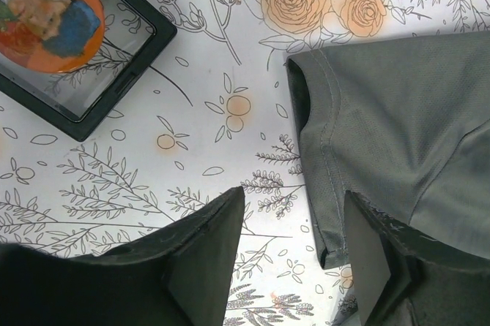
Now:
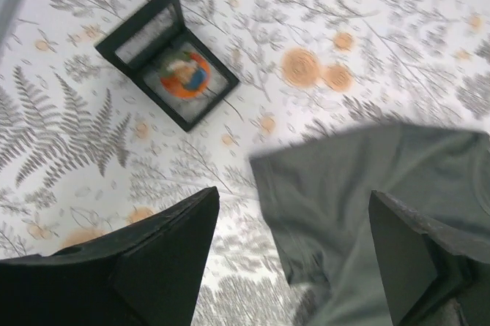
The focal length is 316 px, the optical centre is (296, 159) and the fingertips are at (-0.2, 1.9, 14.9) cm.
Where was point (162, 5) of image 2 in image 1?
out of view
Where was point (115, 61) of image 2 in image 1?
out of view
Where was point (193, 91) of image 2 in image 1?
[72, 56]
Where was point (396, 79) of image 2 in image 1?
[459, 11]
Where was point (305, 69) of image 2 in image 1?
out of view
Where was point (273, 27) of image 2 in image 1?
out of view
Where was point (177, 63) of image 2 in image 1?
out of view
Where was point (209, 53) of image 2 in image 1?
out of view
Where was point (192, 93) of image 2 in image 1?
[71, 59]
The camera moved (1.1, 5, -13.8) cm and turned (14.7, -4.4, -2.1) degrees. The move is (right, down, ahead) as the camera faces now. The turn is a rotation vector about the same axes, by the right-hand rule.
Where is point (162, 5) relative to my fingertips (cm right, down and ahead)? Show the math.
Match in image 1: out of view, so can't triangulate
Estimated depth ≈ 22.3 cm
Right of the camera ≈ -9.6 cm
Down from the camera ≈ -11.0 cm
Offset = (right, down, depth) - fingertips = (-9.6, -11.0, 22.3) - (-0.2, 1.9, 14.9) = (-9.4, -12.9, 7.4) cm
Is that point where the fingertips would close? no
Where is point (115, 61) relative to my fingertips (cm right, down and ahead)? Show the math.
Match in image 1: out of view, so can't triangulate
Estimated depth ≈ 23.3 cm
Right of the camera ≈ -13.5 cm
Down from the camera ≈ -7.3 cm
Offset = (right, down, depth) - fingertips = (-13.5, -7.3, 23.3) - (-0.2, 1.9, 14.9) = (-13.3, -9.2, 8.4) cm
Is that point where the fingertips would close? no
